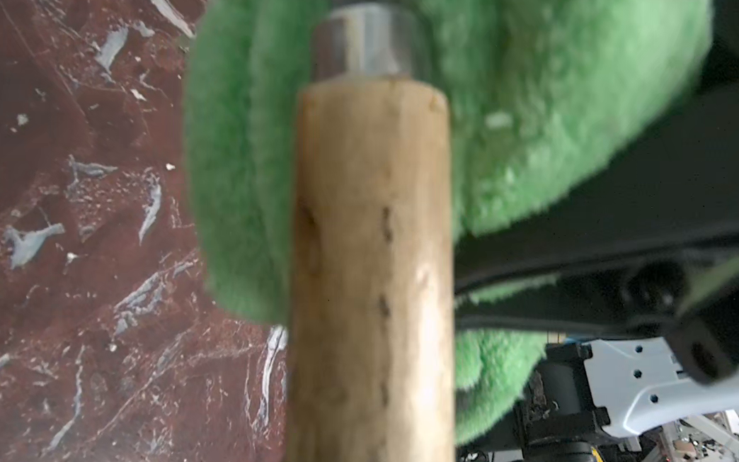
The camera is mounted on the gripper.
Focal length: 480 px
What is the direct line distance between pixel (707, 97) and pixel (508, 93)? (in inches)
1.3 inches
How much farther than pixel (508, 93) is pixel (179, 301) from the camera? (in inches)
7.5 inches
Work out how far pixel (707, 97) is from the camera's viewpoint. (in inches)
2.8 inches
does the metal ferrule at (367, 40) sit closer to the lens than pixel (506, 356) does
yep
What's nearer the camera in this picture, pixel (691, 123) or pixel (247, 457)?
pixel (691, 123)
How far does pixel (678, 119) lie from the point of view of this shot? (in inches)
2.8 inches
